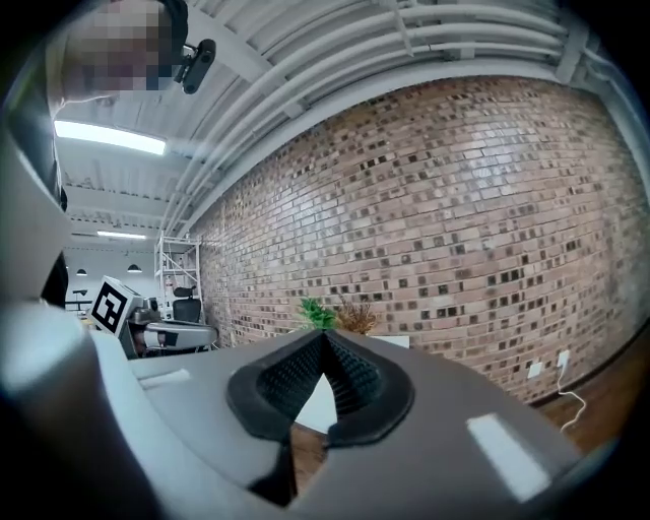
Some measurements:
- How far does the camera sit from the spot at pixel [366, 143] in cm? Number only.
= 83.9
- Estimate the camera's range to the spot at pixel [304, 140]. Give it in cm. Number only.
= 108.7
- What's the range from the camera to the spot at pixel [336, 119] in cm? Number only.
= 94.5
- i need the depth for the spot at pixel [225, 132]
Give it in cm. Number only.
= 116.3
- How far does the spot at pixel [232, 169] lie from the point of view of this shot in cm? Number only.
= 163.0
